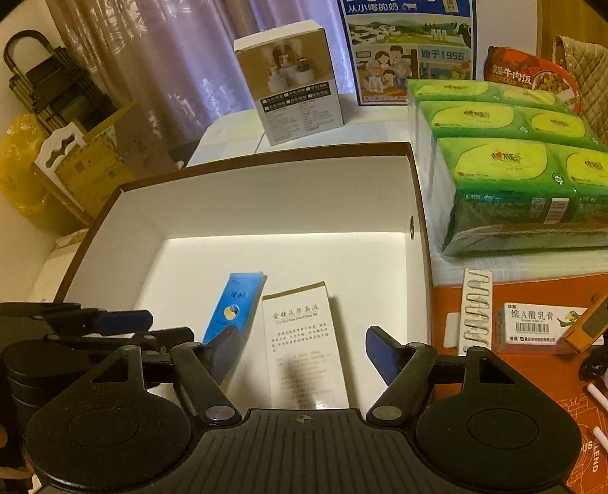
Operator: How far away from the viewer does the orange mat at pixel [531, 372] sit?
A: 9.8 cm
B: 18.5 cm
C: 35.0 cm
D: 5.2 cm
Robot: B
Operator: Looking at this photo, what's the depth of point [500, 283]?
A: 105.8 cm
B: 50.5 cm
C: 24.1 cm
Robot: C
Operator: What distance is point [193, 134] from the camera at?
A: 152.7 cm
B: 51.5 cm
C: 88.7 cm
D: 263.2 cm
Robot: A
Operator: distance camera point [188, 59]
A: 67.6 cm
B: 110.6 cm
C: 41.3 cm
Robot: B
